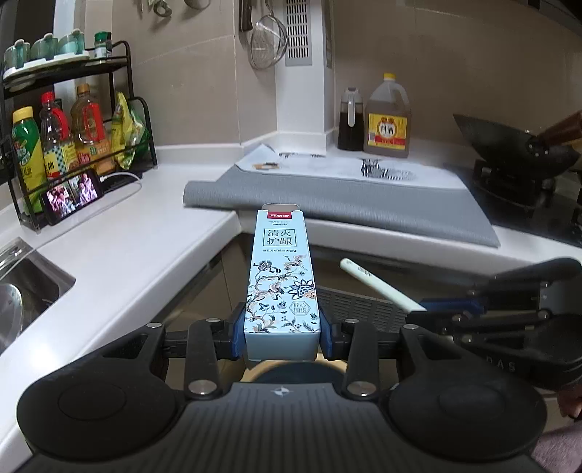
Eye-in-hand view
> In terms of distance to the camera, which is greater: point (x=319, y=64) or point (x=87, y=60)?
That would be point (x=319, y=64).
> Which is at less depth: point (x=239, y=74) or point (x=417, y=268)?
Should be point (x=417, y=268).
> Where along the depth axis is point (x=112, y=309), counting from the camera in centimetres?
It's 24.9 cm away.
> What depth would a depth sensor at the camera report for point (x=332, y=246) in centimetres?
Point (x=332, y=246) sits about 39.4 cm away.
